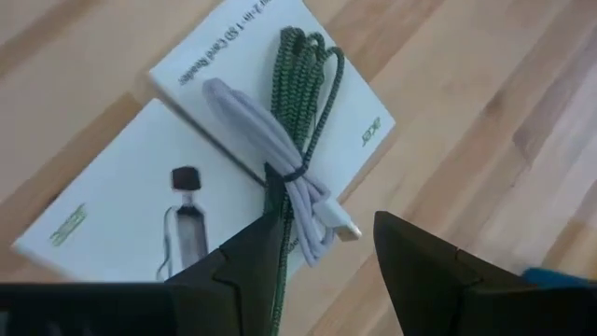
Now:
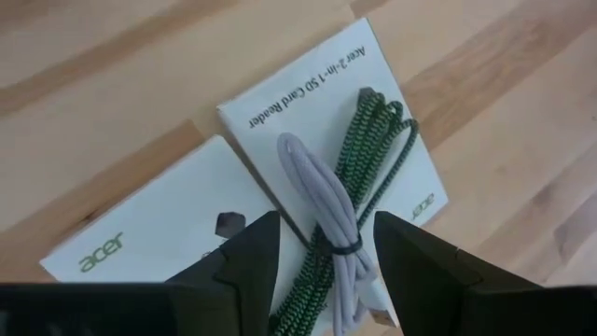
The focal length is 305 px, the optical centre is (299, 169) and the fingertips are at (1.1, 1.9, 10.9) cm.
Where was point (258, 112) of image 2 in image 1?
[186, 69]
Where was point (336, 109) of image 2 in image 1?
[261, 53]
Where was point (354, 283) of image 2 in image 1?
[310, 206]
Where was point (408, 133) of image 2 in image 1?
[335, 61]
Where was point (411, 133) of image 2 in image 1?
[339, 61]
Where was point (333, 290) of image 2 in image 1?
[295, 220]
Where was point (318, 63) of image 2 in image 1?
[233, 13]
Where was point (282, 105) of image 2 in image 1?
[207, 58]
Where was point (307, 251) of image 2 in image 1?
[265, 190]
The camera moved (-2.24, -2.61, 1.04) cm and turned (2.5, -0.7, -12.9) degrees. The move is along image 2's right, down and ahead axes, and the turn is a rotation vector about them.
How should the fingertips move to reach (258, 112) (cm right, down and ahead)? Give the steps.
In image 1: (186, 69)
Lens distortion: small
With the camera's turn undone = (186, 69) rotated by (-2.5, 0.7, 12.9) degrees = (215, 62)
Shift in y = 62 - 112 = -50 px
Pixels from centre = 62 - 169 = -107 px
Depth = (focal length * move down - pixels from centre * move ahead) / shift = (305 * (-2.61) - (-107) * 1.04) / (-50) = (-796.05 - (-111.28)) / (-50) = -684.77 / (-50) = 13.7 cm
Right of the camera = (x - centre x) * depth / focal length = (258 - 299) * 13.7 / 305 = -1.8 cm
Down from the camera = (y - centre y) * depth / focal length = (112 - 169) * 13.7 / 305 = -2.6 cm
Offset = (right, down, depth) - fingertips = (-1.8, -2.6, 13.7) - (1.1, 1.9, 10.9) = (-2.9, -4.5, 2.8) cm
Is that point where the fingertips would close? no
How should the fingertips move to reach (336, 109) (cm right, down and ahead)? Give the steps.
In image 1: (261, 53)
Lens distortion: small
With the camera's turn undone = (261, 53) rotated by (-2.5, 0.7, 12.9) degrees = (290, 63)
Shift in x = 290 - 336 = -46 px
Pixels from centre = 290 - 299 = -9 px
Depth = (focal length * move right - pixels from centre * move ahead) / shift = (305 * (-2.24) - (-9) * 1.04) / (-46) = (-683.2 - (-9.36)) / (-46) = -673.84 / (-46) = 14.6 cm
Right of the camera = (x - centre x) * depth / focal length = (336 - 299) * 14.6 / 305 = 1.8 cm
Down from the camera = (y - centre y) * depth / focal length = (109 - 169) * 14.6 / 305 = -2.9 cm
Offset = (right, down, depth) - fingertips = (1.8, -2.9, 14.6) - (1.1, 1.9, 10.9) = (0.7, -4.8, 3.7) cm
Is that point where the fingertips would close? no
